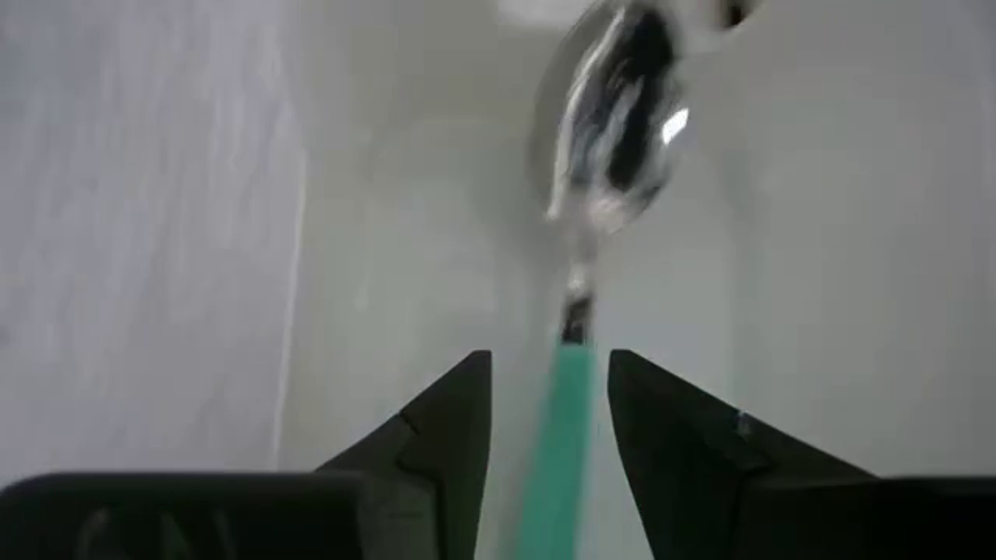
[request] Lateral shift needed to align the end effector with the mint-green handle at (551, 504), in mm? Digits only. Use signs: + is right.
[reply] +6
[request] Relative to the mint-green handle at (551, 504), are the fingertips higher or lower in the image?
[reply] higher
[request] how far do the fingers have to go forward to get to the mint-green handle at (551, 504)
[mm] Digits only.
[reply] 28
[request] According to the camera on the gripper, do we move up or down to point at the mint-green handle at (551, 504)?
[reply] down
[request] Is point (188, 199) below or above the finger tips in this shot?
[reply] above
